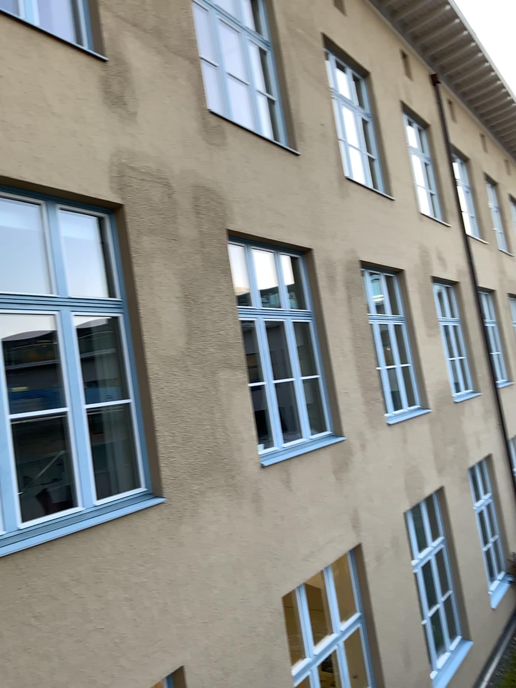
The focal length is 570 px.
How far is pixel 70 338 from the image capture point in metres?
4.32

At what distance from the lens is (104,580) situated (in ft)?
13.3

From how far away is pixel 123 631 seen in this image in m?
4.09

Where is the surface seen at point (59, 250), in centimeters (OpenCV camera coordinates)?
(-152, -67, 440)

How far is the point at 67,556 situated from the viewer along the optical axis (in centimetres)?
386

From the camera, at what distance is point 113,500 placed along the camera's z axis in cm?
438

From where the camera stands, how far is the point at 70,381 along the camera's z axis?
425 cm

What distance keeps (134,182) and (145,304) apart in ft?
3.44

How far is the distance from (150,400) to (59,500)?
3.58 ft

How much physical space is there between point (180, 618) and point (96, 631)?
2.64 feet

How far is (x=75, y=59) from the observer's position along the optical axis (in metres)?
4.65

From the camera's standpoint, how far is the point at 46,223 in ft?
14.2

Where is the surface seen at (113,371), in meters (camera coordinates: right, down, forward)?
(-1.19, 0.28, 4.72)

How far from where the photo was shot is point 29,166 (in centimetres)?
414

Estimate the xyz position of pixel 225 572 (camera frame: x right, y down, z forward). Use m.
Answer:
(-0.27, 2.04, 4.96)
